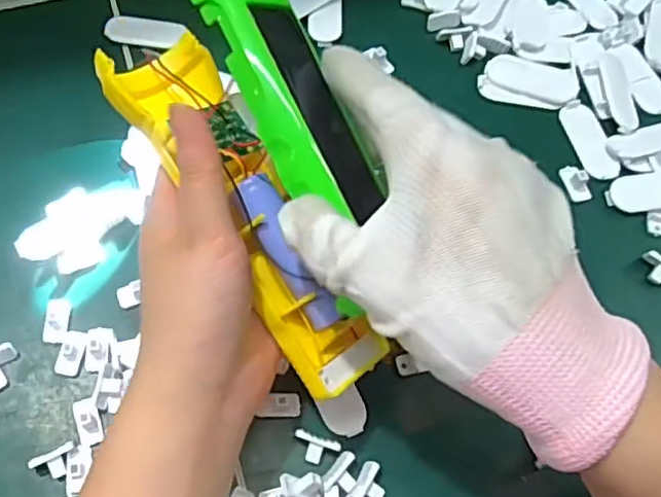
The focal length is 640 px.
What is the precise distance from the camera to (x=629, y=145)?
0.367 meters

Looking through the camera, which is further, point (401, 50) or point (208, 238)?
point (401, 50)

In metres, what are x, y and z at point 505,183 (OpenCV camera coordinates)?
(0.051, -0.019, 0.201)

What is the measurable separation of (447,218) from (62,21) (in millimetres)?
302

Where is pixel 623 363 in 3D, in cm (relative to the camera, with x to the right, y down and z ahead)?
(8.4, 3.4, 20.1)

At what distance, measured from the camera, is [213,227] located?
0.227m

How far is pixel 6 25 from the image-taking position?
0.379 metres

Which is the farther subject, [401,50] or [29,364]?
[401,50]

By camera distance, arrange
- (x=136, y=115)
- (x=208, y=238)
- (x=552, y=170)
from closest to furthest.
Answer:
(x=208, y=238) → (x=136, y=115) → (x=552, y=170)

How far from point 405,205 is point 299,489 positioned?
130mm

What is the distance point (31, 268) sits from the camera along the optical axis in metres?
0.300

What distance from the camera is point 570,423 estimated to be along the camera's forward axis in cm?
19.8

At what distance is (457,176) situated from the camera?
7.83 inches

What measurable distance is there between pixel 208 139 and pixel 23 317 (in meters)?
0.141

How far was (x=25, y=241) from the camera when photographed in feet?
0.997

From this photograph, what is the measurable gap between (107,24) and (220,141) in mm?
173

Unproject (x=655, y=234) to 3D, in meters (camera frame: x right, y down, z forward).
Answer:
(0.162, -0.007, 0.351)

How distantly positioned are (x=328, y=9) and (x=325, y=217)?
22.9 cm

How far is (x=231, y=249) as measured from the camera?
23.0 centimetres

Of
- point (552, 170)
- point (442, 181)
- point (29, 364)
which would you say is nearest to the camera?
point (442, 181)

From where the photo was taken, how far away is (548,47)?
39.4 cm

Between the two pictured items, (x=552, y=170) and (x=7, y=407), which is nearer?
(x=7, y=407)

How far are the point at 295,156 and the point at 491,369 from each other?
0.095 m
